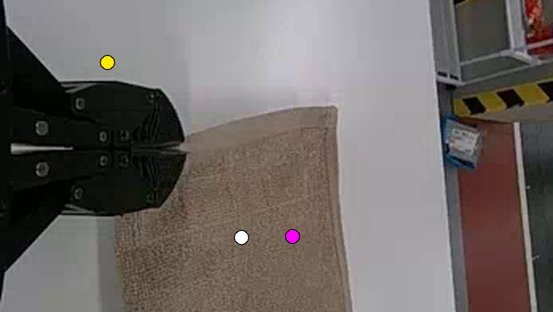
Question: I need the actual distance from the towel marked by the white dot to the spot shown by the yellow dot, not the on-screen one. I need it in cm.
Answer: 13.6 centimetres.

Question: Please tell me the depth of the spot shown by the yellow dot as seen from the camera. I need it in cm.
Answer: 20.7 centimetres.

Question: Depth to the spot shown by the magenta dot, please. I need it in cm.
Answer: 24.7 centimetres.

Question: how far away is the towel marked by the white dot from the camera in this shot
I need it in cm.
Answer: 23.4 centimetres.

